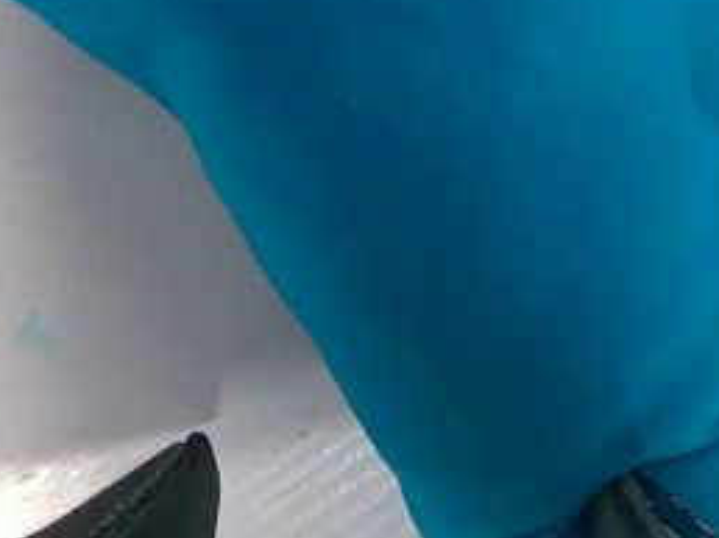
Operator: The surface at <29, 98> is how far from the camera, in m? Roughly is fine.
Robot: 0.14 meters
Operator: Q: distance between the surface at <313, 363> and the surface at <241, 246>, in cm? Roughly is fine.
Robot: 2 centimeters
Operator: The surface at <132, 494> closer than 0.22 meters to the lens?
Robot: Yep
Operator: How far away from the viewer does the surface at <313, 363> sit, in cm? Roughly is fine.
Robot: 16 centimeters
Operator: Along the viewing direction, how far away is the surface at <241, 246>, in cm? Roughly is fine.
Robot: 15 centimeters
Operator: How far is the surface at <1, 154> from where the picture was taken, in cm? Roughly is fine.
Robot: 14 centimeters
